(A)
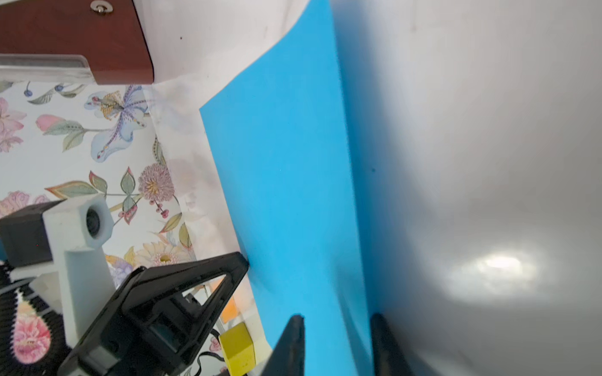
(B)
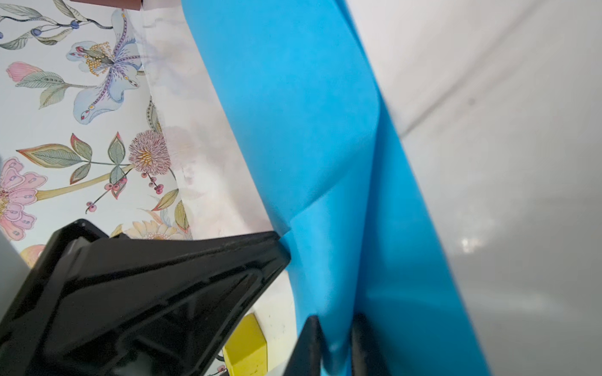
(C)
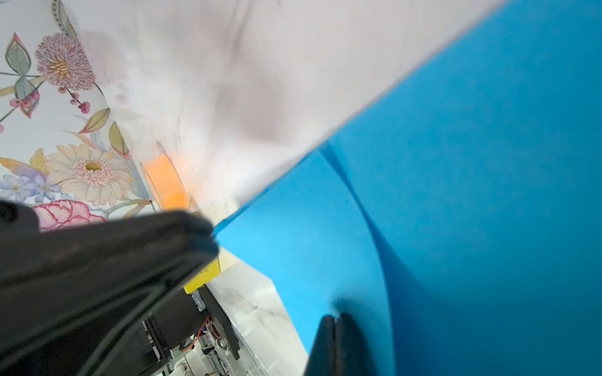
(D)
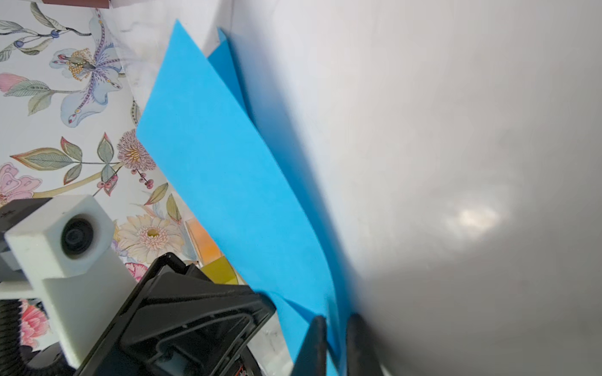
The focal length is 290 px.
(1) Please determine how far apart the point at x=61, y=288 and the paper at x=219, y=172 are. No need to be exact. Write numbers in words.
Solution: Twelve centimetres.
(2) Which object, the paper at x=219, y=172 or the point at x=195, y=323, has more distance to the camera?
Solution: The point at x=195, y=323.
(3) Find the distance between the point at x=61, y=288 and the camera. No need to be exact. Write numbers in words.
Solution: Seventeen centimetres.
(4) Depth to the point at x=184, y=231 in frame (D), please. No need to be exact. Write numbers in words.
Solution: Seventy-six centimetres.
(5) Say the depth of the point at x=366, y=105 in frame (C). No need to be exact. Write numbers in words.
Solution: Five centimetres.
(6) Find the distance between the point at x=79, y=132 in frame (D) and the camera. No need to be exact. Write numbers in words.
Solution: Sixty-five centimetres.
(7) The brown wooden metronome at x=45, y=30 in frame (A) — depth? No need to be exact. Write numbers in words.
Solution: Thirty-five centimetres.
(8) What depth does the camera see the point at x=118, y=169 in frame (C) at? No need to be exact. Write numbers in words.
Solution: Sixty-four centimetres.
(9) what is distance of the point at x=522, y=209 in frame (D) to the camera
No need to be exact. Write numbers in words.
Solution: Four centimetres.
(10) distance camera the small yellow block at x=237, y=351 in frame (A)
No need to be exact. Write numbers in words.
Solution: Thirty-four centimetres.
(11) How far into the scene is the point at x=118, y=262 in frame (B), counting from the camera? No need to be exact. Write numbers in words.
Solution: Thirteen centimetres.
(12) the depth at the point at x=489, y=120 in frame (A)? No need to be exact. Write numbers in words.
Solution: Four centimetres.
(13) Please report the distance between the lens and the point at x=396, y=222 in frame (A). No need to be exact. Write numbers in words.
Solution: Seven centimetres.
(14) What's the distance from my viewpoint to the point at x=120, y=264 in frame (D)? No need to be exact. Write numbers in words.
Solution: Twenty-one centimetres.
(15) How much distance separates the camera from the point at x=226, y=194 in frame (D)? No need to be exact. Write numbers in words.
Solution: Twelve centimetres.
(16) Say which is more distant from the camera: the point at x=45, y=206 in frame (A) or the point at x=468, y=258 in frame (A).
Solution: The point at x=45, y=206 in frame (A).
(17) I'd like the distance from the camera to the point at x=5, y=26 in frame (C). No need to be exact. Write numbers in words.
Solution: Fifty centimetres.
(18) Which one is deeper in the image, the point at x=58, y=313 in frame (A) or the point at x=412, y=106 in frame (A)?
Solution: The point at x=58, y=313 in frame (A).
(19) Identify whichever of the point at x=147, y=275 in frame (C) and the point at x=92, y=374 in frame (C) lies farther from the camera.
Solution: The point at x=92, y=374 in frame (C).
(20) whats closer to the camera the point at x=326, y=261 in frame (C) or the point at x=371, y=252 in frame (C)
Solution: The point at x=371, y=252 in frame (C).
